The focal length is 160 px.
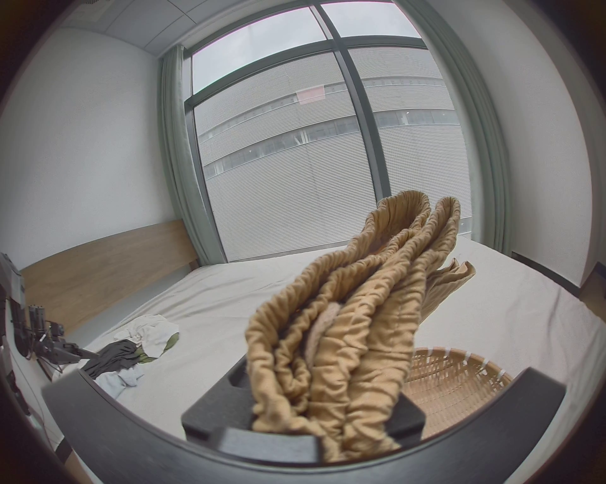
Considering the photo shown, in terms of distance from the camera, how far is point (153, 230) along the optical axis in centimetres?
96.3

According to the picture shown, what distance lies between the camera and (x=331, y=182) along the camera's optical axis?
112.3cm

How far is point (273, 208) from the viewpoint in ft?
4.045

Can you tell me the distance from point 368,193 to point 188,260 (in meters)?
1.544

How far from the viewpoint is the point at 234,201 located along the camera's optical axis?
1278 mm

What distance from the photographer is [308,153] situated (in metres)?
1.098

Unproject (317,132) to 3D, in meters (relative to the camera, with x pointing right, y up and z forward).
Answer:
(0.112, 0.804, 1.051)

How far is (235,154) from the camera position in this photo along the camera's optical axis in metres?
1.187

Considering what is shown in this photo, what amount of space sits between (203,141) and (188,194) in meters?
0.536

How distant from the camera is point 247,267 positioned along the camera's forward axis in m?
1.072

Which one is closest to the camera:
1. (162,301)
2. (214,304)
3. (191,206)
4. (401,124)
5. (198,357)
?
(198,357)

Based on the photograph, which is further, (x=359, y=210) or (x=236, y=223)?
(x=236, y=223)

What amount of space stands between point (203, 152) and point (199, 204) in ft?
1.688

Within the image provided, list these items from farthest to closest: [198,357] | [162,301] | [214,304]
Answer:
1. [162,301]
2. [214,304]
3. [198,357]

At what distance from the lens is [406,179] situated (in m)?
0.925

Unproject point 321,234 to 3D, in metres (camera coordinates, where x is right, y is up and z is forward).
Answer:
(0.147, 0.064, 1.209)

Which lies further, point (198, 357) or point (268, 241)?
point (268, 241)

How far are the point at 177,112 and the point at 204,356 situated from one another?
1.776m

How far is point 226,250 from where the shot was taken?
4.554ft

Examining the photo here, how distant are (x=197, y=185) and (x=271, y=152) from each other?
66.7 cm

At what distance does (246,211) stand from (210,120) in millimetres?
951

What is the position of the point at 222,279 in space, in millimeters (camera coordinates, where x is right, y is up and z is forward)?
(-481, -224, 923)

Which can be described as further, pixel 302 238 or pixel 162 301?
pixel 302 238
